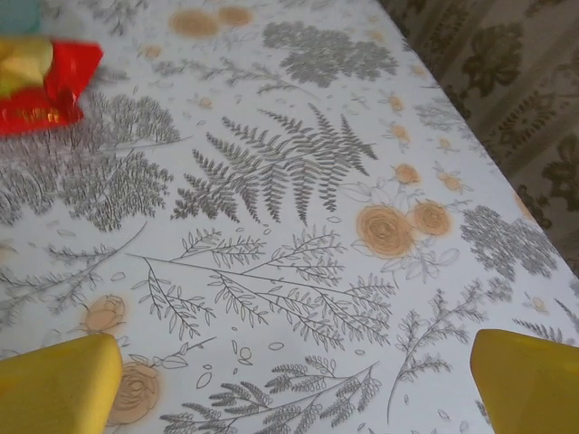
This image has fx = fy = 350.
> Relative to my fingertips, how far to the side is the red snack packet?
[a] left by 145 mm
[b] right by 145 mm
a
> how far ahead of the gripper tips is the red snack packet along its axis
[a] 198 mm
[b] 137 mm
b
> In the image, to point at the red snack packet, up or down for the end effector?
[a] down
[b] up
b
